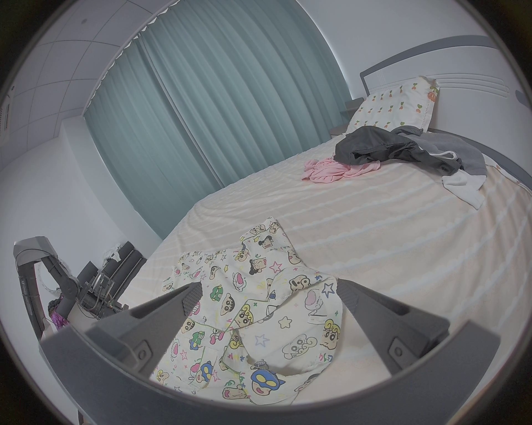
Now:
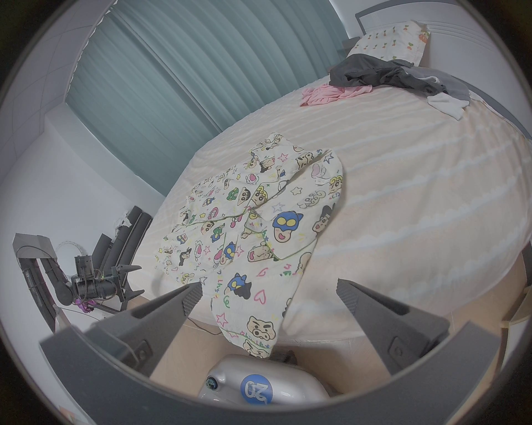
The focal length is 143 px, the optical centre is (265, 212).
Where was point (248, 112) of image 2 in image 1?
[251, 170]
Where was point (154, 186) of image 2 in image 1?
[152, 226]
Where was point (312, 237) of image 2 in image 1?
[293, 395]
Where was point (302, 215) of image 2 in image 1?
[284, 381]
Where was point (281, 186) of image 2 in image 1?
[270, 311]
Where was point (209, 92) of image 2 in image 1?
[215, 146]
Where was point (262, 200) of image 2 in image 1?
[246, 323]
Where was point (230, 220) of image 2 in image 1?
[211, 332]
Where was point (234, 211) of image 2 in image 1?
[216, 321]
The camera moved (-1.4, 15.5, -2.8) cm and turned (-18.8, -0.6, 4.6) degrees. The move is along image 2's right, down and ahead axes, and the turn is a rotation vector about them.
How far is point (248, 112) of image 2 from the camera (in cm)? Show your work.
In image 1: (251, 170)
Lens distortion: too large to triangulate
Depth ≈ 133.7 cm
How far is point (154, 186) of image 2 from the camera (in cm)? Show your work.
In image 1: (152, 226)
Lens distortion: too large to triangulate
Depth ≈ 211.4 cm
